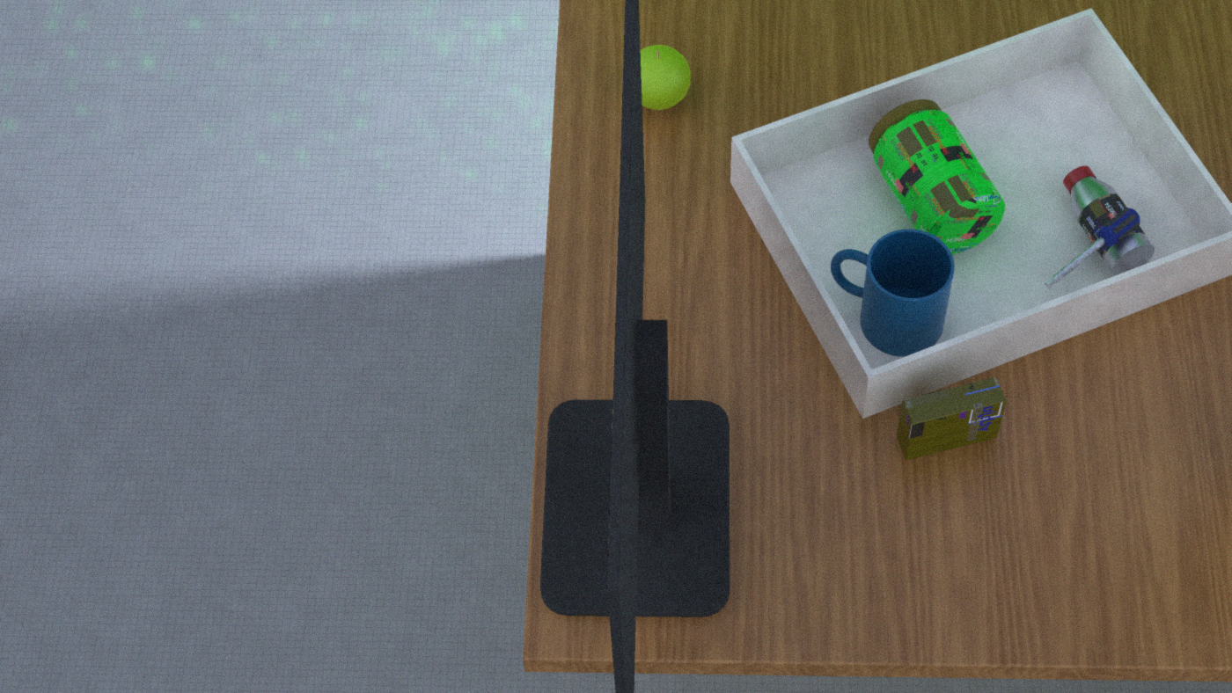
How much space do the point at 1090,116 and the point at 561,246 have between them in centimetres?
56.0

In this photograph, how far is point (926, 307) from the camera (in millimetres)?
1934

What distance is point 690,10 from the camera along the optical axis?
224.3 cm

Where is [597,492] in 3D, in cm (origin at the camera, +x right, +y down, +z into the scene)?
(-1.7, 13.4, 193.1)

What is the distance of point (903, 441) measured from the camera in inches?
76.34

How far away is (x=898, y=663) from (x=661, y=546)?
0.771 ft

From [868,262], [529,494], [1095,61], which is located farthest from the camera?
[529,494]

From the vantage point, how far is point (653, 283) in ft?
6.762

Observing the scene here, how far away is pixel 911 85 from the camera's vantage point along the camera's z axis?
2.100 metres

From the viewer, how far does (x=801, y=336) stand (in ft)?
6.640

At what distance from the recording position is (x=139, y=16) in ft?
10.529

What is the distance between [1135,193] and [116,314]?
1473 mm

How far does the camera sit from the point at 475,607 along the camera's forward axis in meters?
2.674

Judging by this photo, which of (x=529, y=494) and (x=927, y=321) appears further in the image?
(x=529, y=494)

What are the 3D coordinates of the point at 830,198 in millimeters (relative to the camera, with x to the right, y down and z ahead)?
(215, -148, 2104)

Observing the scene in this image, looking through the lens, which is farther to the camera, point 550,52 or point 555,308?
point 550,52

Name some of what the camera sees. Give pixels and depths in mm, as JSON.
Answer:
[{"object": "screwdriver", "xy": [1105, 237], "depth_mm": 2001}]

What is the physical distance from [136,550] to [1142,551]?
1.383 m
